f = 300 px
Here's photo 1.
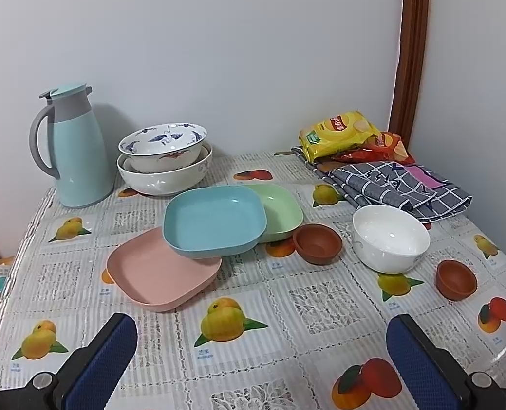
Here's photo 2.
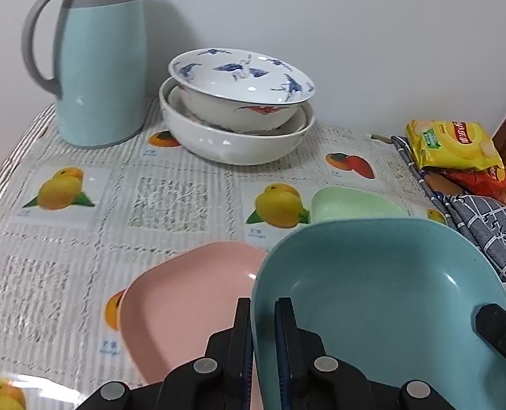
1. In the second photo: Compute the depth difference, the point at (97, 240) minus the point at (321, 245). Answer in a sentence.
The point at (97, 240) sits deeper in the scene than the point at (321, 245), by 10.8 cm.
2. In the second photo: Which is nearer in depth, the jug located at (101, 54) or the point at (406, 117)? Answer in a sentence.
Of the two, the jug located at (101, 54) and the point at (406, 117), the one nearest the camera is the jug located at (101, 54).
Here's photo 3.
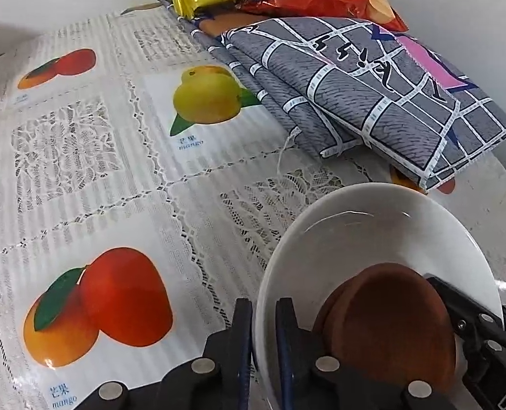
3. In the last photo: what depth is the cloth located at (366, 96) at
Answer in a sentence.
The cloth located at (366, 96) sits 16.0 cm from the camera.
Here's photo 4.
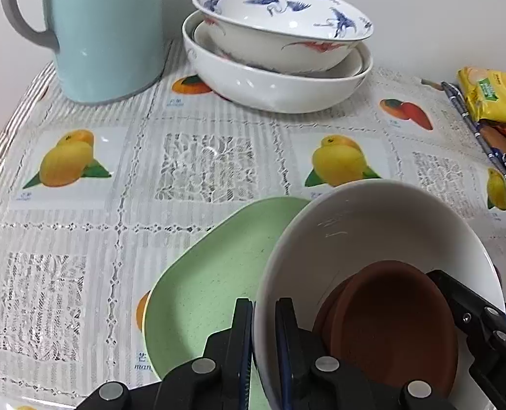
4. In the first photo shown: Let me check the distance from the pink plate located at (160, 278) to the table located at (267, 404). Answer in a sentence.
The 3D distance between the pink plate located at (160, 278) and the table located at (267, 404) comes to 21.8 cm.
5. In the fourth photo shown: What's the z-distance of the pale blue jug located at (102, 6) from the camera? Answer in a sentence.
The range from the camera to the pale blue jug located at (102, 6) is 19.4 cm.
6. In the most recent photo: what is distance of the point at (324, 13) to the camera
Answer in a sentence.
The point at (324, 13) has a depth from the camera of 29.8 cm.
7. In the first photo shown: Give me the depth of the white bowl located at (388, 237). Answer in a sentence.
The white bowl located at (388, 237) lies at roughly 43.8 cm from the camera.
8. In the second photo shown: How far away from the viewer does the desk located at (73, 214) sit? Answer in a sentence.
Measured from the camera, the desk located at (73, 214) is 26.3 cm away.
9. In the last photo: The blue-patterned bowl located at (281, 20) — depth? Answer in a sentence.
Along the camera's viewing axis, the blue-patterned bowl located at (281, 20) is 32.0 cm out.
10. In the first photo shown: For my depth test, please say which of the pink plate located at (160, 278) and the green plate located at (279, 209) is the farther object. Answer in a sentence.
Given the pink plate located at (160, 278) and the green plate located at (279, 209), the farther one from the lens is the green plate.
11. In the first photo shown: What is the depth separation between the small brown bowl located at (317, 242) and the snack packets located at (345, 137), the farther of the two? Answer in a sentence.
The front-to-back separation from the small brown bowl located at (317, 242) back to the snack packets located at (345, 137) is 20.5 cm.
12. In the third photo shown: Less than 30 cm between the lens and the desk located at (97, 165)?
Yes
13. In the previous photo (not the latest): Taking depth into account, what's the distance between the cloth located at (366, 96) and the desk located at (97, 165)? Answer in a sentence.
The Euclidean distance from the cloth located at (366, 96) to the desk located at (97, 165) measures 17.0 cm.
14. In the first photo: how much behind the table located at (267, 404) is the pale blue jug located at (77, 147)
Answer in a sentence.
The depth of the pale blue jug located at (77, 147) exceeds that of the table located at (267, 404) by 24.5 cm.
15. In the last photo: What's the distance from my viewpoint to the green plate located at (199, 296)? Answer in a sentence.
Relative to the camera, the green plate located at (199, 296) sits at a depth of 17.0 cm.
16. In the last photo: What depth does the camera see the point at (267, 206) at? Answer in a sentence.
The picture puts the point at (267, 206) at a depth of 18.2 cm.
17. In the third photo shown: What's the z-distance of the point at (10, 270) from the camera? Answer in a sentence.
The point at (10, 270) sits 12.8 cm from the camera.
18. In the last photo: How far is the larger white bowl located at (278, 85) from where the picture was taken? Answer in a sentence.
The larger white bowl located at (278, 85) is at a depth of 22.7 cm.
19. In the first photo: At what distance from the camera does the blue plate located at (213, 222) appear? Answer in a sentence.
From where the picture was taken, the blue plate located at (213, 222) is about 44.3 cm away.
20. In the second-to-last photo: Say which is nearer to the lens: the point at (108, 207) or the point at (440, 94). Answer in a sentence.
Comparing the point at (108, 207) with the point at (440, 94), the nearer to the camera is the point at (108, 207).
